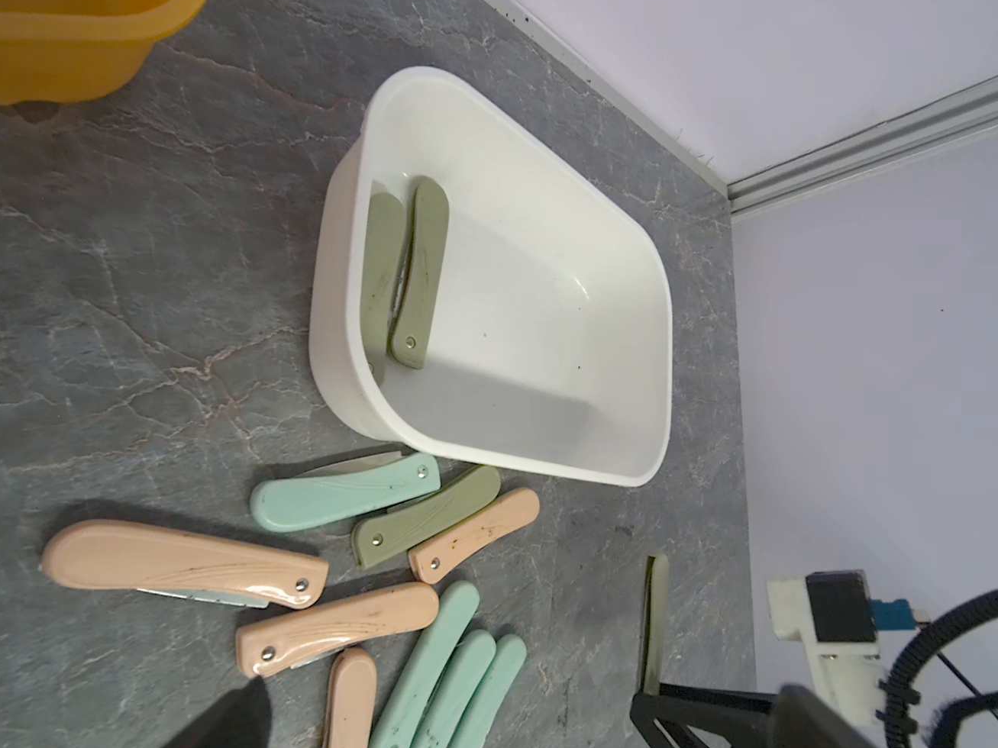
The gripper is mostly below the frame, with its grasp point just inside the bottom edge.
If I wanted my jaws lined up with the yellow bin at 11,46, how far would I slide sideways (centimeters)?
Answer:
13.0 centimeters left.
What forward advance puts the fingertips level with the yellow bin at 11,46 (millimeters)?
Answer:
101 millimeters.
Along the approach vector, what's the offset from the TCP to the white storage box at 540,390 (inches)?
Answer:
10.7 inches.
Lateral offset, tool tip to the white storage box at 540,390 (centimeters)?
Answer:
2.7 centimeters right.
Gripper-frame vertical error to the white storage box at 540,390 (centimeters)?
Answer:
5.4 centimeters down.
